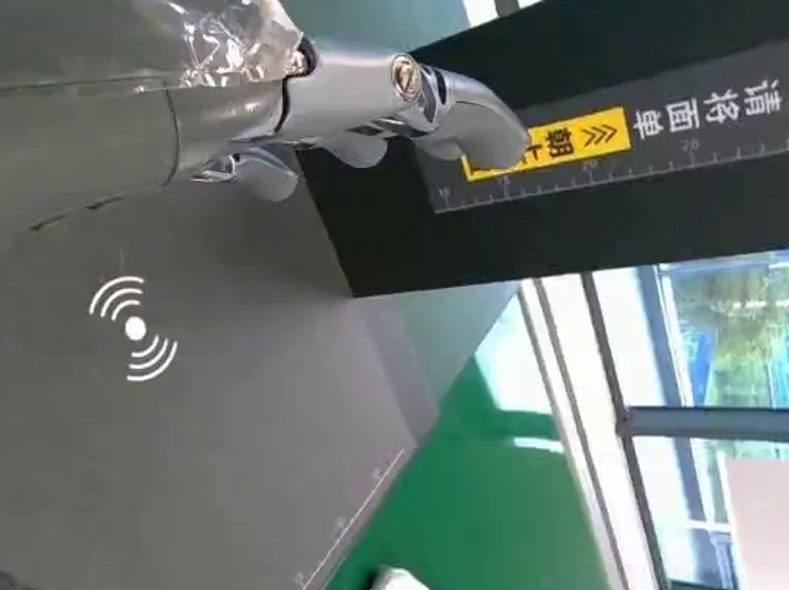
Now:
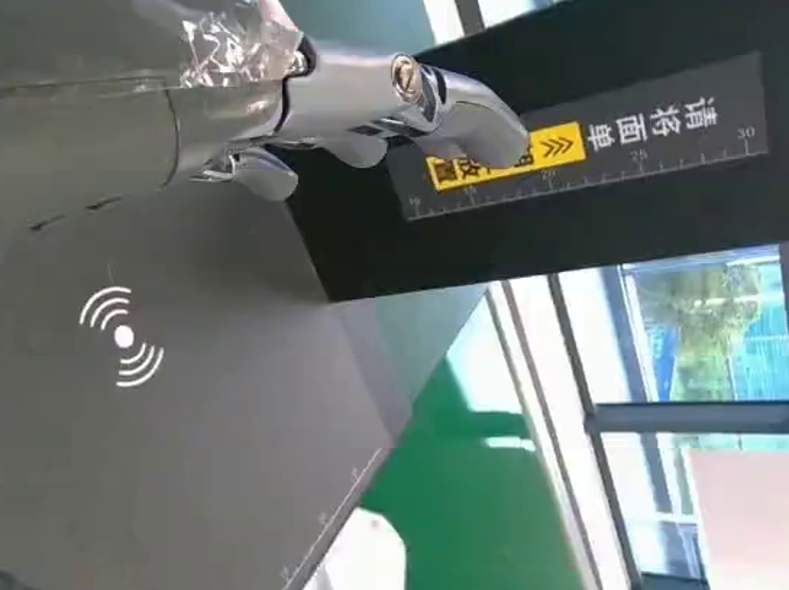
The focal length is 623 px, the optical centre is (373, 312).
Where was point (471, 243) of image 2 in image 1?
[503, 238]
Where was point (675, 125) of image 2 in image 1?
[732, 111]
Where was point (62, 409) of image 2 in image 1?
[70, 405]
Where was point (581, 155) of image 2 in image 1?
[626, 144]
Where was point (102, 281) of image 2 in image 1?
[113, 272]
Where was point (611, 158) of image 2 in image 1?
[659, 147]
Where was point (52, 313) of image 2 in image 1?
[60, 305]
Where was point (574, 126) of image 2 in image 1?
[618, 112]
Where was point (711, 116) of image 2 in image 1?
[774, 101]
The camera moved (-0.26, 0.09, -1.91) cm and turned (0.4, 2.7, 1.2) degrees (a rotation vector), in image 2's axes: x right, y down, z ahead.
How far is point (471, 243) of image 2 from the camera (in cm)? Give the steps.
In image 1: (503, 238)
Lens distortion: small
Corrected for the turn = (503, 238) rotated by (-0.4, -2.7, -1.2) degrees = (471, 241)
Shift in y = 241 - 243 = -2 px, too small to triangulate
Depth ≈ 38.5 cm
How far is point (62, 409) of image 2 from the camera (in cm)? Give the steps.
In image 1: (70, 405)
Lens distortion: small
Corrected for the turn = (70, 405) rotated by (-0.4, -2.7, -1.2) degrees = (35, 419)
Shift in x = 35 - 62 = -27 px
Pixels from centre = 35 - 373 = -338 px
Depth = (focal length · move right - pixels from centre · move ahead) / shift = (623 · (-0.26) - (-338) · (-1.91)) / (-27) = (-161.98 - 645.58) / (-27) = -807.56 / (-27) = 29.9 cm
